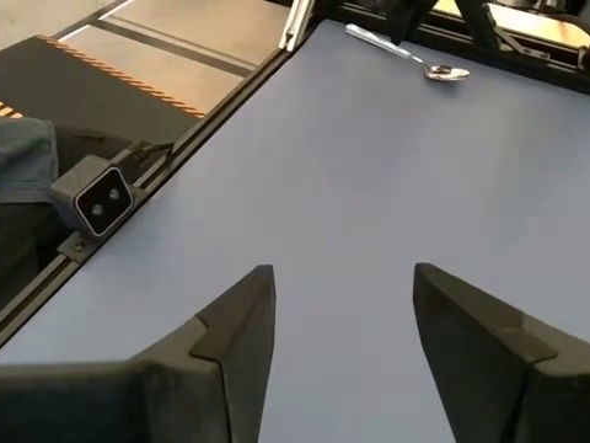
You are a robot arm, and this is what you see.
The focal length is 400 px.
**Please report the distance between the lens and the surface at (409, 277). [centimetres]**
The depth is 31.7 cm.

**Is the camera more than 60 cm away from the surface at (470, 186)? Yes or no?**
no

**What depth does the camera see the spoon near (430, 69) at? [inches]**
I'd estimate 19.7 in.

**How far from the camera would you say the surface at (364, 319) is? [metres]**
The depth is 0.295 m.

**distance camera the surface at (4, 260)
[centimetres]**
Estimated at 31.4 cm.

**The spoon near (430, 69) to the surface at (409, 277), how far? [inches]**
I'd say 12.2 in.

